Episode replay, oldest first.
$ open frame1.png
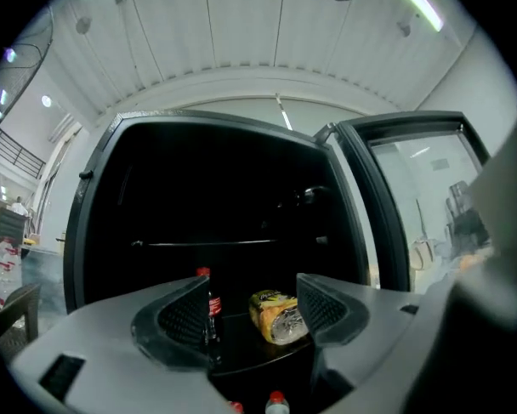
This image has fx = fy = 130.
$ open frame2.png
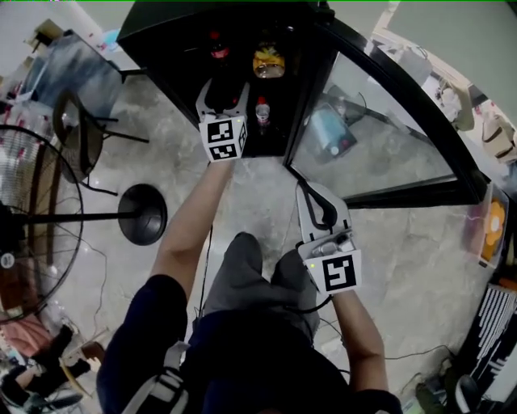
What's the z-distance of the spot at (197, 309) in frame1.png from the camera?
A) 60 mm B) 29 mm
A) 60 mm
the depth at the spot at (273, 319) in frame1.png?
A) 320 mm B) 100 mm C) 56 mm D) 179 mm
D) 179 mm
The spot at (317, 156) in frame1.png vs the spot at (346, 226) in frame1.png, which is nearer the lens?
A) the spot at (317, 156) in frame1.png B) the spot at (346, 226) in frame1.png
B) the spot at (346, 226) in frame1.png
